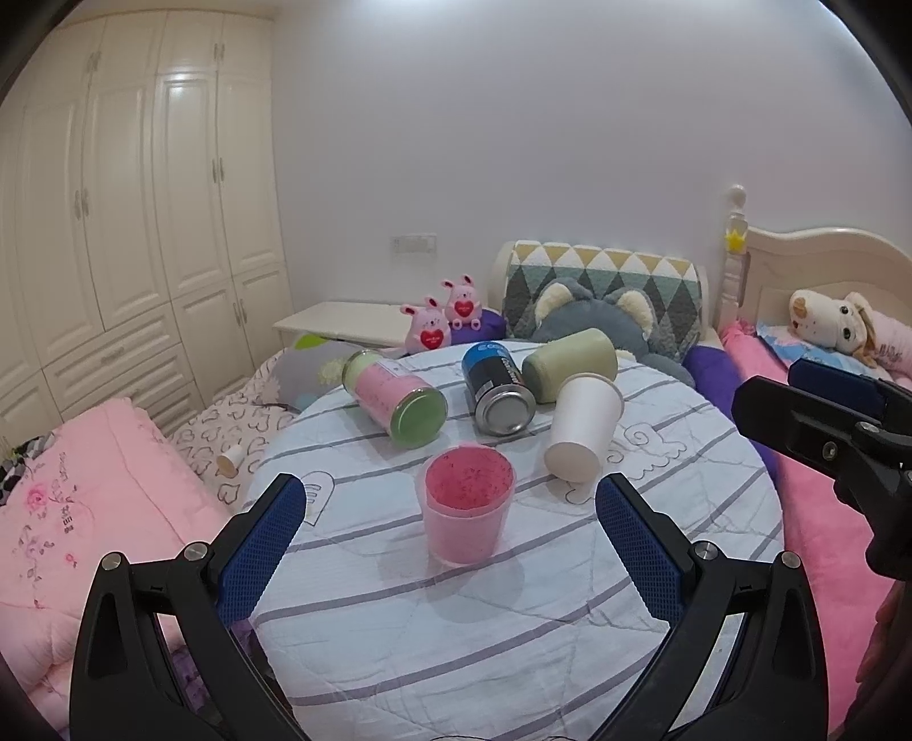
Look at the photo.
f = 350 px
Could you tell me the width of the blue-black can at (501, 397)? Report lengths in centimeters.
5.8 cm

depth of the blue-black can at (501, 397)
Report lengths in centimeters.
35.0 cm

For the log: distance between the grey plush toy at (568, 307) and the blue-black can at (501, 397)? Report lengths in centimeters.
74.6 cm

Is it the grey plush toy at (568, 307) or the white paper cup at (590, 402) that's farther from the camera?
The grey plush toy

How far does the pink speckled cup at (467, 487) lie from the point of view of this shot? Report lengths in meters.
0.264 m

